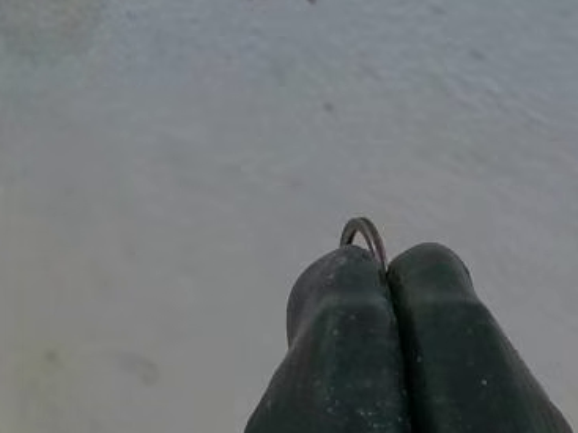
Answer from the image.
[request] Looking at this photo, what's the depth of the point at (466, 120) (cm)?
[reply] approx. 20.3 centimetres
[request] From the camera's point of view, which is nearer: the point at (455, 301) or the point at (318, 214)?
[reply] the point at (455, 301)
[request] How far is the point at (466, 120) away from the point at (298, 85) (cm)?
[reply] approx. 6.6 centimetres
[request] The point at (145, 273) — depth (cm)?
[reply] approx. 32.0 centimetres
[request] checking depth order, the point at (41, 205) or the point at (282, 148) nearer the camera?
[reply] the point at (282, 148)
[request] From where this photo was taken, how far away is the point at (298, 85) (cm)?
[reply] approx. 23.7 centimetres
